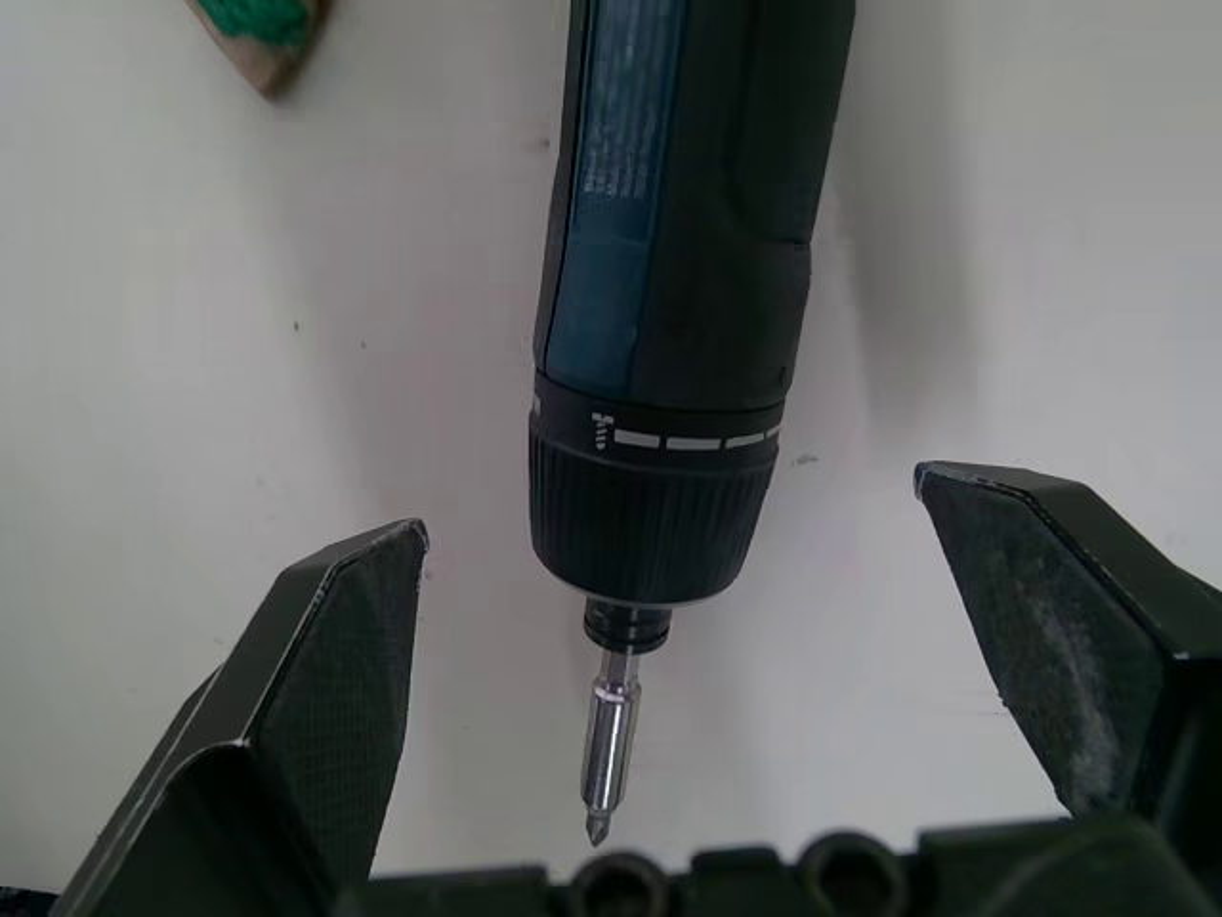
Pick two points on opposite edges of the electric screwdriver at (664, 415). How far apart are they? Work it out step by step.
Actual span ≈ 3.8 cm
Endpoints: (533, 401), (780, 428)
Span in pixels = √((780 - 533)² + (428 - 401)²) = 248 px
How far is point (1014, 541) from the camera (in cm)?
8.1
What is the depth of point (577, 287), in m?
0.107
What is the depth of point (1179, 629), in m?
0.061
